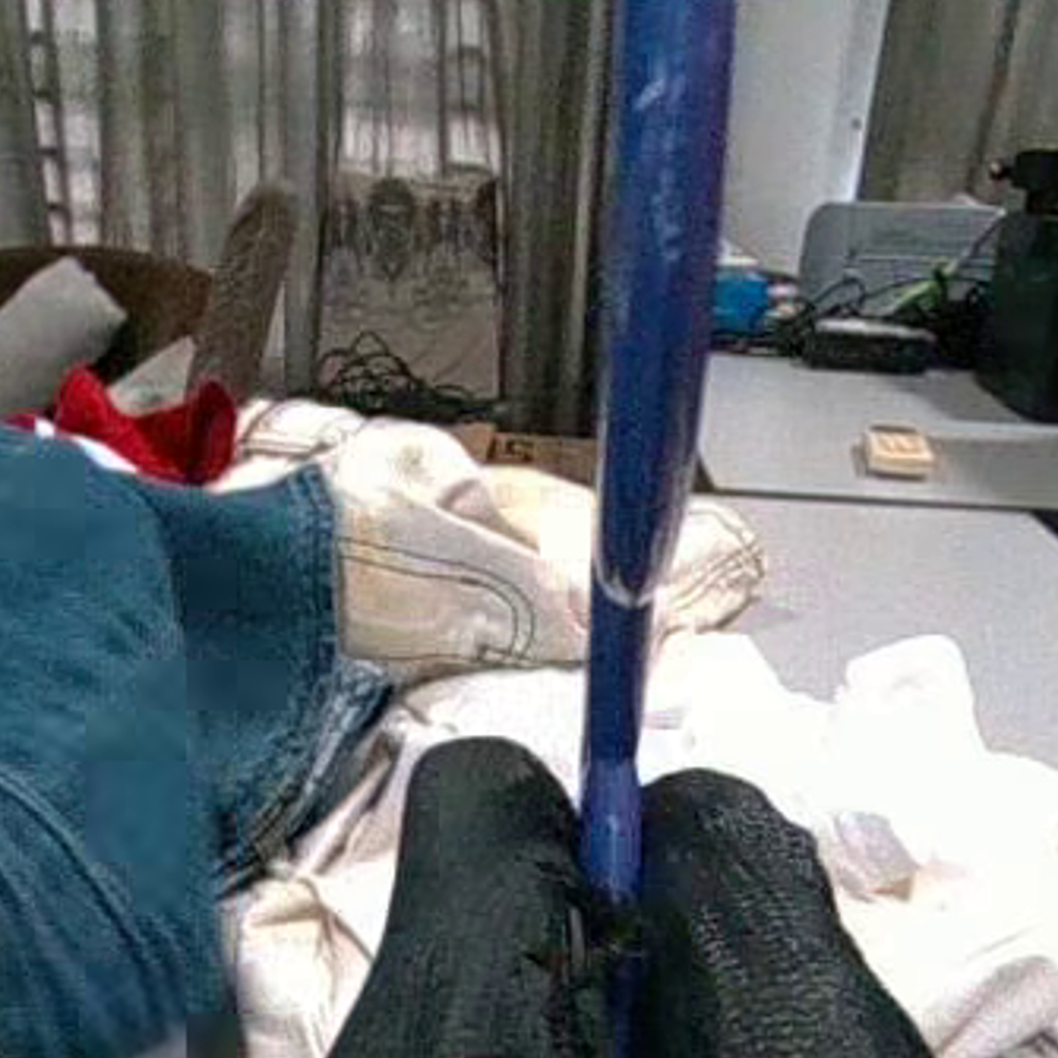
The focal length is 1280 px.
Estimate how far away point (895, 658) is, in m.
0.355
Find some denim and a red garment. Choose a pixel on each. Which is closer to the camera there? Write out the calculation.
Denim: pixel (7, 677), depth ~ 25.6 cm
Red garment: pixel (184, 443), depth ~ 53.0 cm
Comparison: 25.6 < 53.0
Closer to the camera: denim
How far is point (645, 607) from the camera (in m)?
0.078
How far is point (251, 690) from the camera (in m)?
0.394
